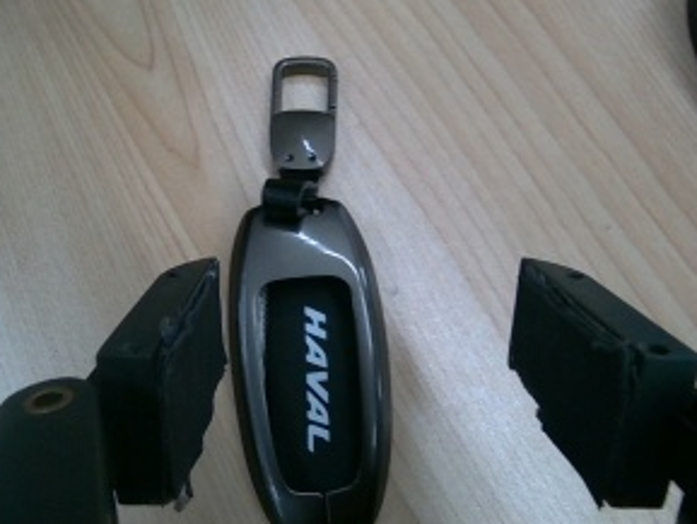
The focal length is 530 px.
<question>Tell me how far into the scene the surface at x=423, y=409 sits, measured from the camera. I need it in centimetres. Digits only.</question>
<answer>15.0</answer>
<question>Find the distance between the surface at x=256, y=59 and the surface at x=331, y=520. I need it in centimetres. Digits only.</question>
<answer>14.3</answer>
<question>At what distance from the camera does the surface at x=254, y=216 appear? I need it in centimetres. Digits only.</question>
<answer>14.2</answer>
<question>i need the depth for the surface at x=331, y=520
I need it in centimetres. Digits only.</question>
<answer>13.1</answer>
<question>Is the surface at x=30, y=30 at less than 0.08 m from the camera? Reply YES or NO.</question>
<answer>NO</answer>
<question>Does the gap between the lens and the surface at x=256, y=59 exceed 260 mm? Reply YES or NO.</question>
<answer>NO</answer>
